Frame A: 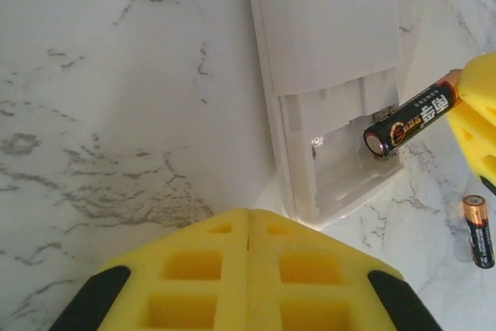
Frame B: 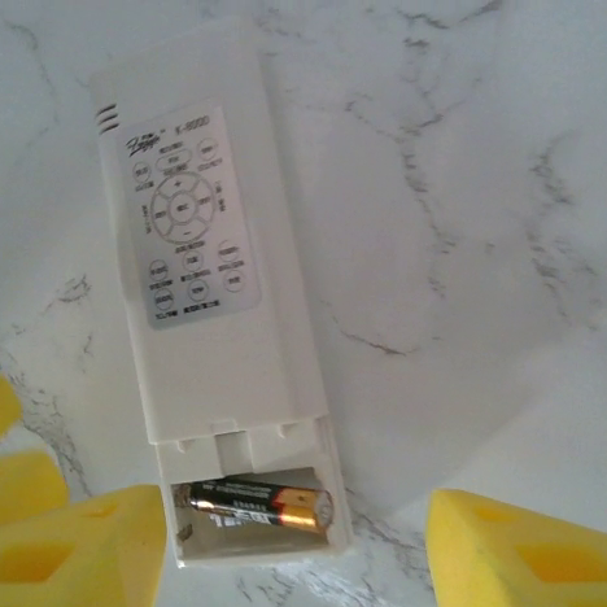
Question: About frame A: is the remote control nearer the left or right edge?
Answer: right

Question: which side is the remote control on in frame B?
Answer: left

